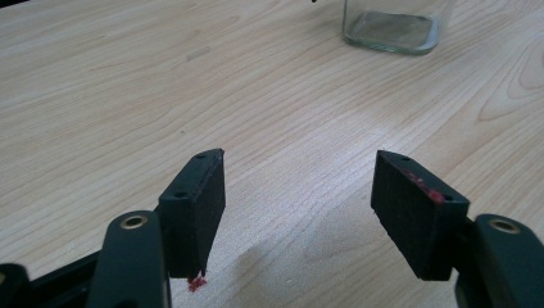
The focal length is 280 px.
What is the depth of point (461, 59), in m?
0.196
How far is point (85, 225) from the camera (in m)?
0.134
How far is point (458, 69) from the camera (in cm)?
18.9
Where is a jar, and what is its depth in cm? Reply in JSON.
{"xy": [399, 26], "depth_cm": 22.0}
